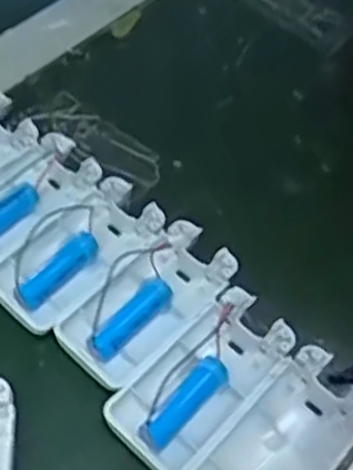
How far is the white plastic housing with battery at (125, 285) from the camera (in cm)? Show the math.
Edges: (92, 377), (226, 247)
Actual size: about 9.3 cm
Size in pixels = sqrt((226 - 92)^2 + (377 - 247)^2) = 187 px
Focal length: about 680 px
Depth = focal length * actual size / size in pixels = 680 * 9.3 / 187 = 33.8 cm
